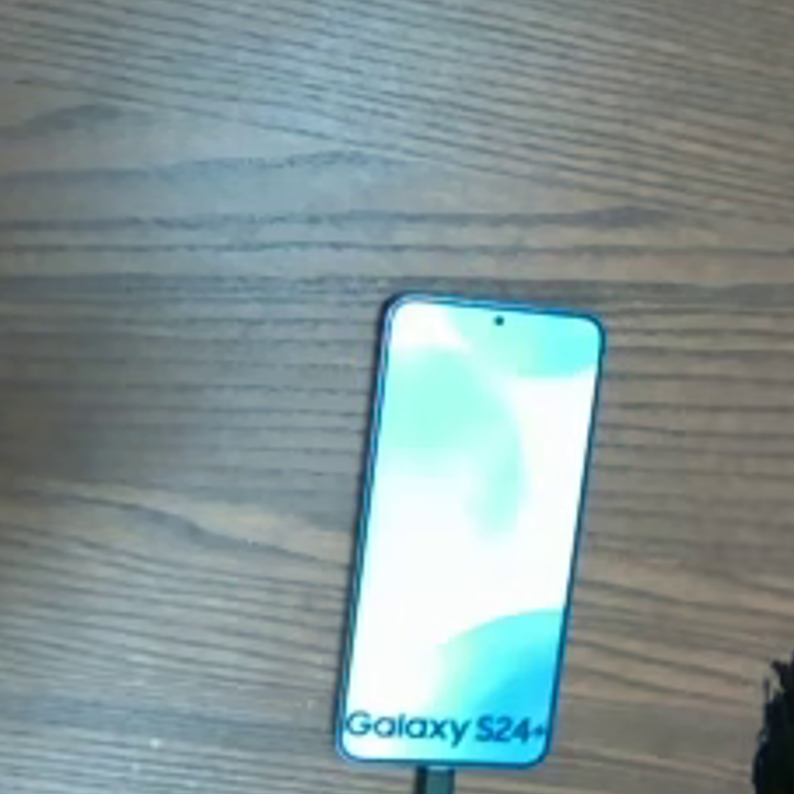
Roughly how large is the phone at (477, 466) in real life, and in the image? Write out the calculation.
Real span ≈ 15.7 cm
Edges: (443, 763), (497, 305)
Apparent span = √((497 − 443)² + (763 − 305)²) = 461 px
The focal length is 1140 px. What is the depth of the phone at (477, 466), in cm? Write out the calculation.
Depth = focal length × real span ÷ apparent span = 1140 × 15.7 ÷ 461 = 38.8 cm
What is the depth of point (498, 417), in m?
0.375
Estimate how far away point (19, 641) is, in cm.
36.9
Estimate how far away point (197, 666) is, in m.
0.379
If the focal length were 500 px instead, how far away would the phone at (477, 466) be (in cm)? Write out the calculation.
Depth = focal length × real span ÷ apparent span = 500 × 15.7 ÷ 461 = 17.0 cm
